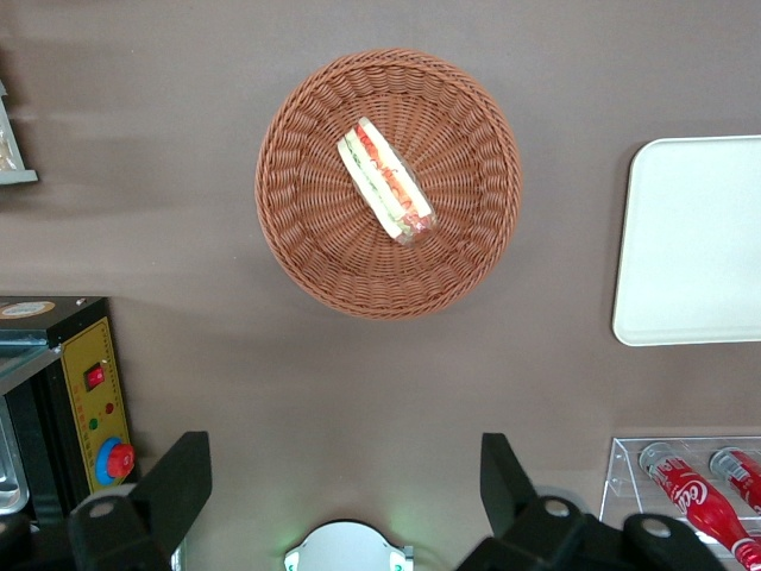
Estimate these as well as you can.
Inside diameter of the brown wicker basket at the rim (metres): 0.272
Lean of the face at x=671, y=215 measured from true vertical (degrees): 89
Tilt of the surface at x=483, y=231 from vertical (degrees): 29
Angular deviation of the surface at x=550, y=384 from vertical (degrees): 90
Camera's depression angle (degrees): 74
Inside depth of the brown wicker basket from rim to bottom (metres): 0.047
